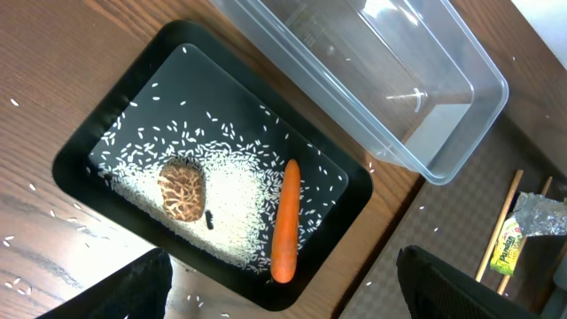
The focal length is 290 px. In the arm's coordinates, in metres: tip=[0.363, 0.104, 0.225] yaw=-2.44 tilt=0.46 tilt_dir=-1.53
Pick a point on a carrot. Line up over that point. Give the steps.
Carrot: pixel (283, 221)
Going straight down, the gripper lands at: (221, 170)
Gap right in the image ≈ 0.065 m
Gap up in the image ≈ -0.055 m
Image right, in the arm's axes = (cos(yaw), sin(yaw)) = (cos(-2.44), sin(-2.44)) = (-0.764, -0.645)
Image up, in the arm's axes = (-sin(yaw), cos(yaw)) = (0.645, -0.764)
Move = gap right · image right + gap up · image up = 0.065 · (-0.764, -0.645) + (-0.055) · (0.645, -0.764) = (-0.085, 0.000) m
Target = tip + move = (0.363, 0.104) + (-0.085, 0.000) = (0.278, 0.104) m
Length of the move = √((-0.085)² + 0.000²) = 0.085 m
Lined up before the move (within 0.02 m)? 0.085 ≥ 0.02, so no
